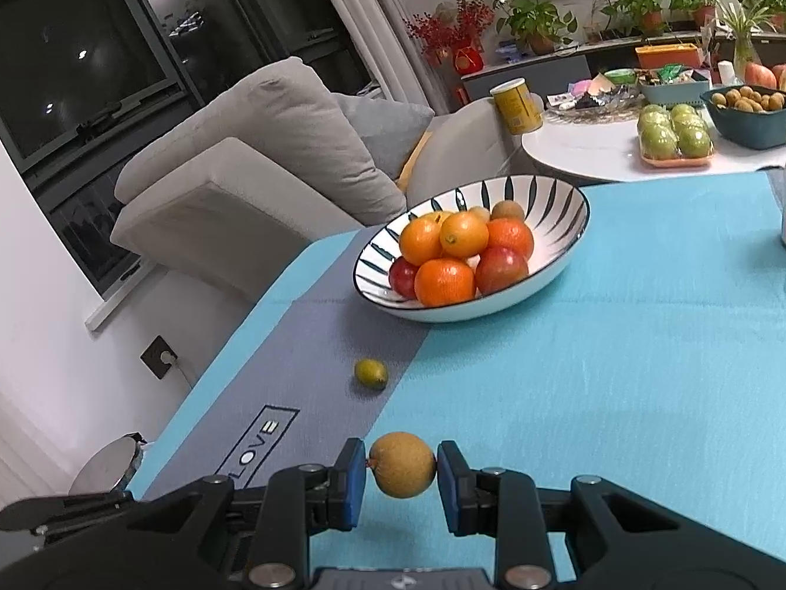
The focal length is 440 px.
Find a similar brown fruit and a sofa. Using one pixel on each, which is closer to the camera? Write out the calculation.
Similar brown fruit: at (402, 464), depth: about 13.0 cm
Sofa: at (254, 148), depth: about 54.9 cm
Comparison: 13.0 < 54.9
Answer: similar brown fruit
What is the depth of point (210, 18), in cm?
125.5
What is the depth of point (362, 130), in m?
0.740
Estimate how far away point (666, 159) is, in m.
0.515
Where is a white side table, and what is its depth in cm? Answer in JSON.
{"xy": [588, 142], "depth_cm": 70.2}
